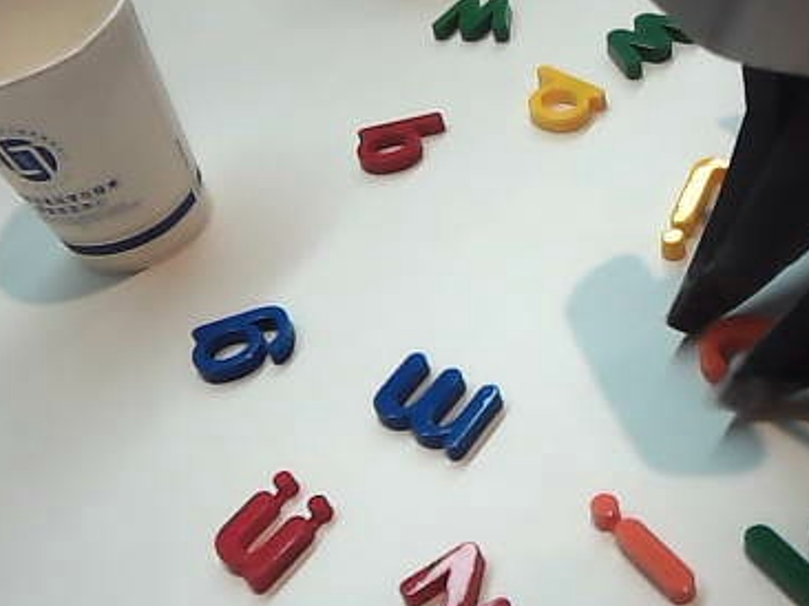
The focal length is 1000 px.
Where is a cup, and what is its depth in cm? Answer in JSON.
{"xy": [20, 85], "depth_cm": 28.5}
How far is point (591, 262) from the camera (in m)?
0.306
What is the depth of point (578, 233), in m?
0.315
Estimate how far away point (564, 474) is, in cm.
25.8
